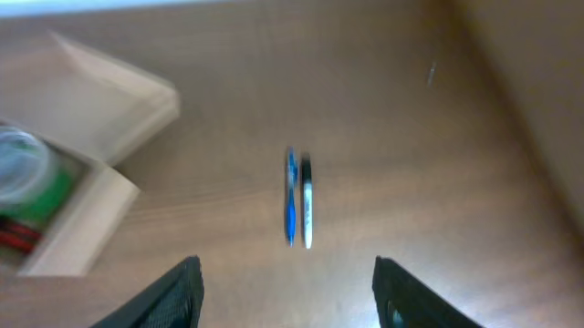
In camera coordinates, the surface at (240, 167) has a depth of 47.2 centimetres.
From the lens, the surface at (86, 139) is about 46.7 centimetres away.
The surface at (189, 112) and the surface at (86, 139) are 16.5 centimetres apart.
A straight line from the surface at (411, 221) to the surface at (240, 167) would be 28.5 centimetres long.
